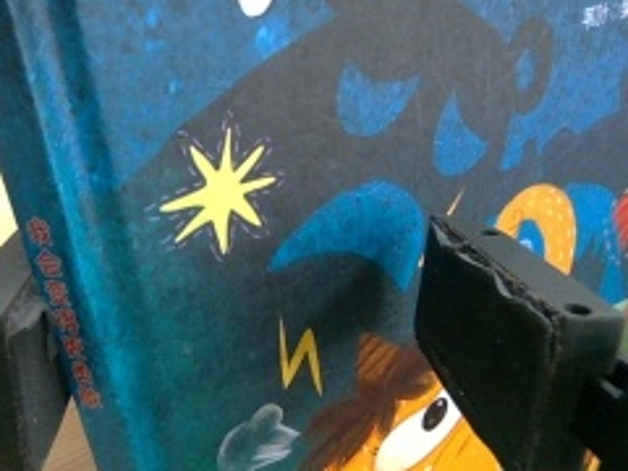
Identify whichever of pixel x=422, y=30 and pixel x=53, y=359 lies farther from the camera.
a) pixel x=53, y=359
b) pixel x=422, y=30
b
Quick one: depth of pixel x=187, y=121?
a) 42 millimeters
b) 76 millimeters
b
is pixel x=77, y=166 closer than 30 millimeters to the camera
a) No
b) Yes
a
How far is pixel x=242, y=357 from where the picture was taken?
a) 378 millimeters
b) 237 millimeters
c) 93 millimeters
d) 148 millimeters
c
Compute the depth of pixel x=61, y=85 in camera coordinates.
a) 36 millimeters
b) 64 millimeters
b
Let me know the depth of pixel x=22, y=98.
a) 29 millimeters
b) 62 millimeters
b
